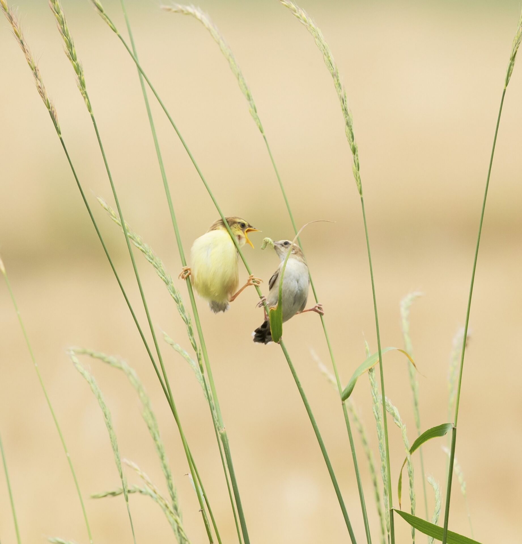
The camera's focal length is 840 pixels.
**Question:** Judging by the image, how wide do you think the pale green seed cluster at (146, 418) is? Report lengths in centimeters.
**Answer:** Around 0.9 cm

